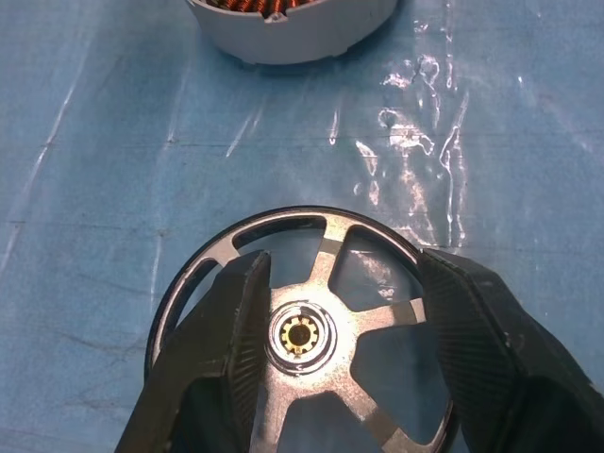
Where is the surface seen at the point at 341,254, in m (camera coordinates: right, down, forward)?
(0.012, 0.008, 0.119)

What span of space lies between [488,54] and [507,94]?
0.72 inches

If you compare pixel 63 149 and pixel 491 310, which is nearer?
pixel 491 310

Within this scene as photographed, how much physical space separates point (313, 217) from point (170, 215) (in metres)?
0.06

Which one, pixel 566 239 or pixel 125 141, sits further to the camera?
pixel 125 141

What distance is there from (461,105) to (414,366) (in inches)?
3.60

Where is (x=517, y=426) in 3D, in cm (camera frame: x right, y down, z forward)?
(3.6, 3.4, 6.2)

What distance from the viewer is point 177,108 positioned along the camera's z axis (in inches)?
6.07

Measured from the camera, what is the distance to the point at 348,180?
131 millimetres

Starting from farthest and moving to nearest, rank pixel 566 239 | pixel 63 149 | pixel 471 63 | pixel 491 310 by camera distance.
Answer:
pixel 63 149
pixel 471 63
pixel 566 239
pixel 491 310

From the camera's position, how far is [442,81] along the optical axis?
0.14 metres

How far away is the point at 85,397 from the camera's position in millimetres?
130

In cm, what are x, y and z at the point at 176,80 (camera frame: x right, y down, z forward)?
(-5.4, -6.4, 15.8)

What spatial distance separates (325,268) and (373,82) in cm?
7.6

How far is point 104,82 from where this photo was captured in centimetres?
16.6

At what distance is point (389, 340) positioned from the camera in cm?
10.6

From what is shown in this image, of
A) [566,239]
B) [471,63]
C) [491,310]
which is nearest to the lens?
[491,310]

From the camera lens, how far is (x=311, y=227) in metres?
0.12

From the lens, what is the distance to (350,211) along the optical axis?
0.12 metres

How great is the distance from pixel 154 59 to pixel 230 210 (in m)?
0.08

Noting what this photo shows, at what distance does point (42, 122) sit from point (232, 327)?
0.16 metres

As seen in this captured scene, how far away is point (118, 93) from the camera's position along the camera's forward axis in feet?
0.53

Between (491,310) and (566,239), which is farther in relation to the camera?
(566,239)
